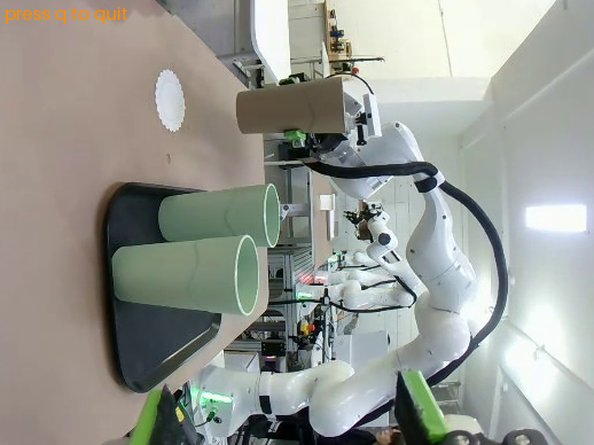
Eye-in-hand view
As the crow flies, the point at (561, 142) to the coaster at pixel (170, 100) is 3.19 m.
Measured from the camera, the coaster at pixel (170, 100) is 0.60 m away.
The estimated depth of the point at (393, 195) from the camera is 5.21 m.
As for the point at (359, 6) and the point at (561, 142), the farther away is the point at (359, 6).
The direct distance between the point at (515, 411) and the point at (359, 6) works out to 4.57 m.
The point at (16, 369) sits 0.29 m from the camera.
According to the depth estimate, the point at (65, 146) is 0.37 m from the camera.
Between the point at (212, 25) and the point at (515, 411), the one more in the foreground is the point at (212, 25).
